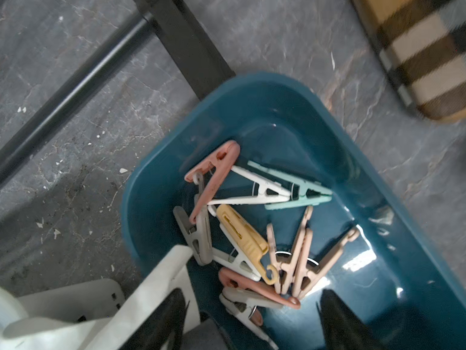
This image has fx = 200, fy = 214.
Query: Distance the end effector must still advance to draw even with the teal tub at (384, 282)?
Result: Roughly 6 centimetres ahead of the tips.
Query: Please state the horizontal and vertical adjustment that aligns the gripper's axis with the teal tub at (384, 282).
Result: The gripper should go 11 centimetres to the right and 7 centimetres down.
